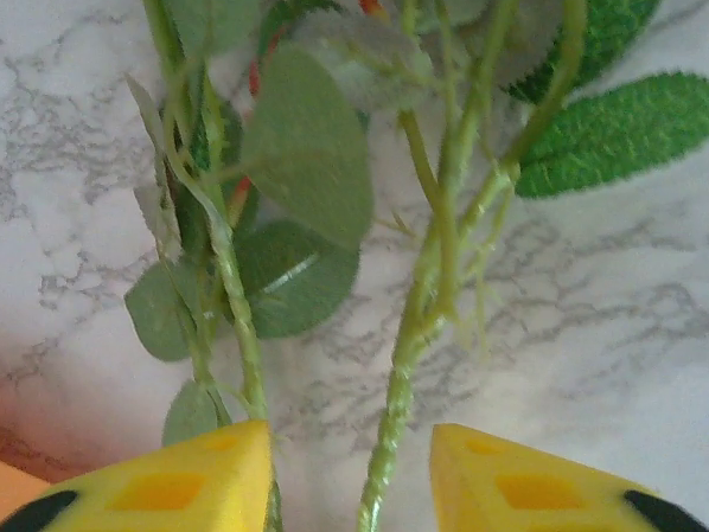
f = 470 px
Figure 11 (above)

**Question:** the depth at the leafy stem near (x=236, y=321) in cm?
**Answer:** 12.1 cm

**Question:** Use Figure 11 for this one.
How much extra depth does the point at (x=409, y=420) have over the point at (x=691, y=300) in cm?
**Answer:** 2.2 cm

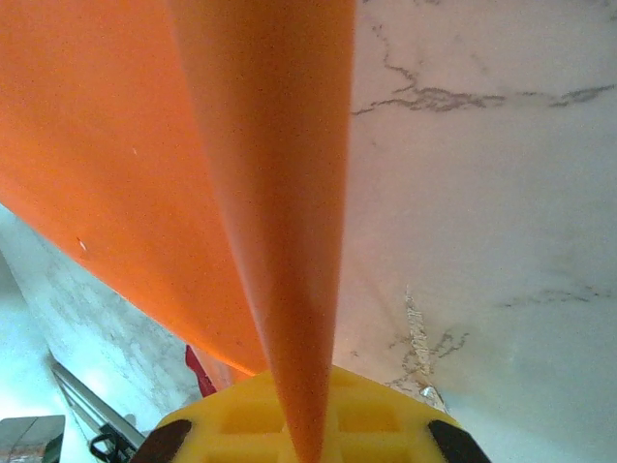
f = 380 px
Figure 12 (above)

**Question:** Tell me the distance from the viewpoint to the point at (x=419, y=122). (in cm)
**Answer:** 7.1 cm

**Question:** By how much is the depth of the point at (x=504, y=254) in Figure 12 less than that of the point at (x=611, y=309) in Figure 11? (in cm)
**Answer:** 3.8 cm

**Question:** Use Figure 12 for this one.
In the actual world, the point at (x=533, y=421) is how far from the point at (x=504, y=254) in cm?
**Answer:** 3.8 cm

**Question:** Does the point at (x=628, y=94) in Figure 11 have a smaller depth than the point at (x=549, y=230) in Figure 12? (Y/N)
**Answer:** N

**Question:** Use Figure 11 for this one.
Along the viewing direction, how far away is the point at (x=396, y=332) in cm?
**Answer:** 12.2 cm

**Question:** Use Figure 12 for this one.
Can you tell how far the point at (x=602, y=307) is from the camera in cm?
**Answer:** 6.2 cm

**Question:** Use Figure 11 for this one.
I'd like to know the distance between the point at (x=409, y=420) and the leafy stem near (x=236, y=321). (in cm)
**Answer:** 5.3 cm

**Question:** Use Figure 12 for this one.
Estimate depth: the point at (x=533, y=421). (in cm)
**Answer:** 7.8 cm

